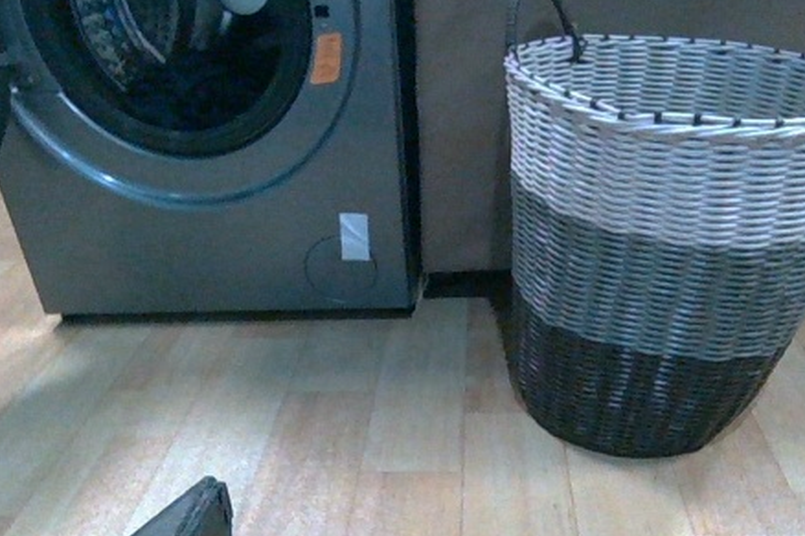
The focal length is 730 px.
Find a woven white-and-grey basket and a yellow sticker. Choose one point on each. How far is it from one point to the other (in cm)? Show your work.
Woven white-and-grey basket: at (695, 175), depth: about 68.6 cm
Yellow sticker: at (328, 55), depth: about 90.3 cm
Offset in the image plane: about 42.8 cm
Depth offset = 90.3 - 68.6 = 21.7 cm
Distance = sqrt(offset in the image plane^2 + depth offset^2) = sqrt(42.8^2 + 21.7^2) = 48.0 cm
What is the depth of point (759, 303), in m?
0.761
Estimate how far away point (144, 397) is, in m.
1.018
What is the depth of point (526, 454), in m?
0.911
